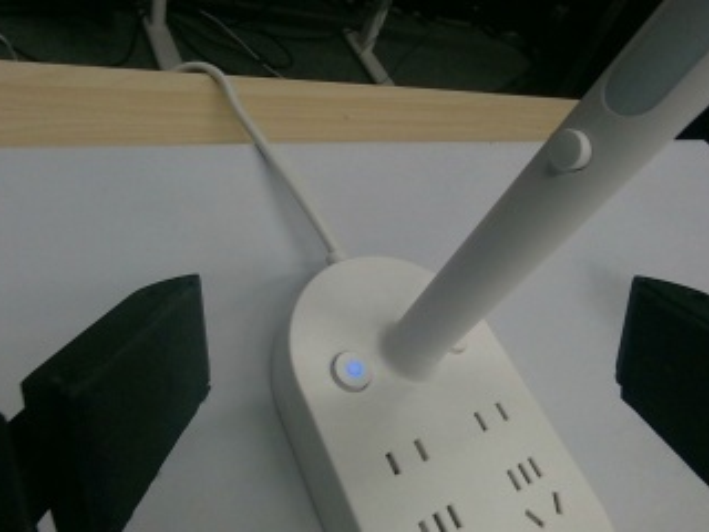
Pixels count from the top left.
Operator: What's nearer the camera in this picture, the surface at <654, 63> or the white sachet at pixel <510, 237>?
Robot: Not in frame.
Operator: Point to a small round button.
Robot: <351, 369>
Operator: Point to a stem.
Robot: <519, 220>
